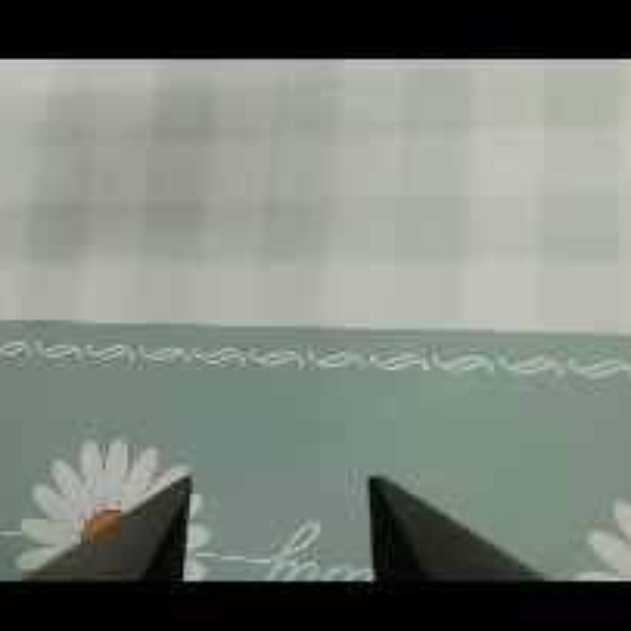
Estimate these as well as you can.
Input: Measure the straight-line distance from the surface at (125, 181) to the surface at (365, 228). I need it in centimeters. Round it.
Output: About 16cm
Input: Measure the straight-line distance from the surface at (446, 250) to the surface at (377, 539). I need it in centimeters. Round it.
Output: About 25cm
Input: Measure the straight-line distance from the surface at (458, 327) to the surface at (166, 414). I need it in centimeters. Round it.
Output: About 18cm
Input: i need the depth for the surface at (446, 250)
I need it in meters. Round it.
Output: About 0.41m
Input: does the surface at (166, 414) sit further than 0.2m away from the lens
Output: Yep
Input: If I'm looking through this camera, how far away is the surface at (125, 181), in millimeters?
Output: About 452mm
